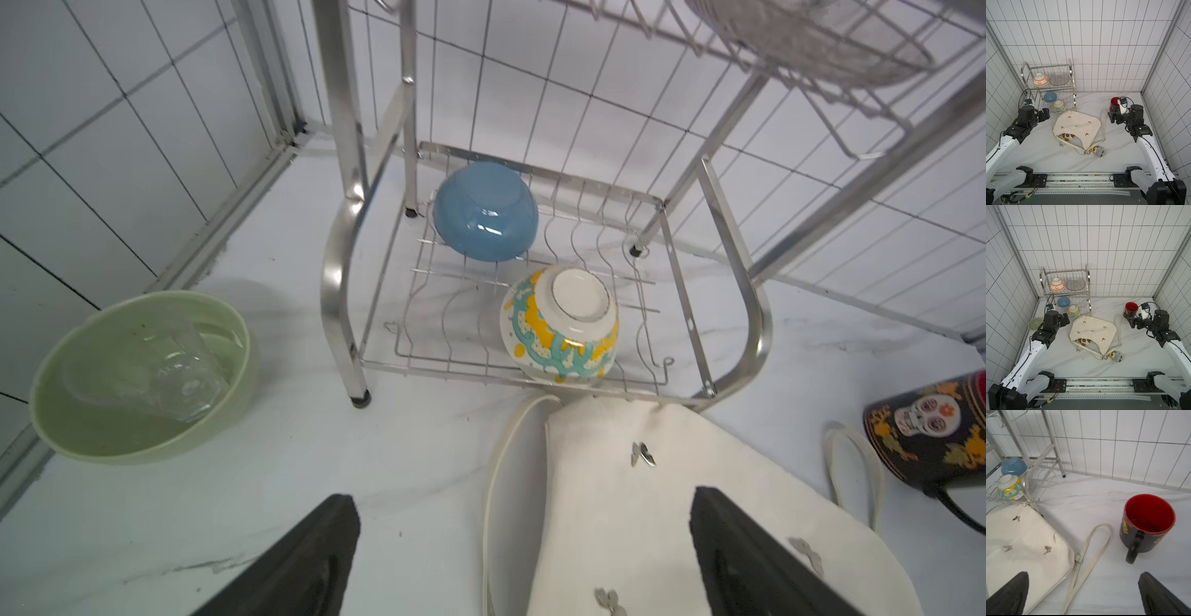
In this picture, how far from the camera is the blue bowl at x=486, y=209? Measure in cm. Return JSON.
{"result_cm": 32.0}
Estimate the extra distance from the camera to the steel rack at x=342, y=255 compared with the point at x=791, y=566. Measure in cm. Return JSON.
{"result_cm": 13.5}
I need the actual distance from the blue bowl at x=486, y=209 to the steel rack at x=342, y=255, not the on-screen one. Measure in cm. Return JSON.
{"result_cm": 15.3}
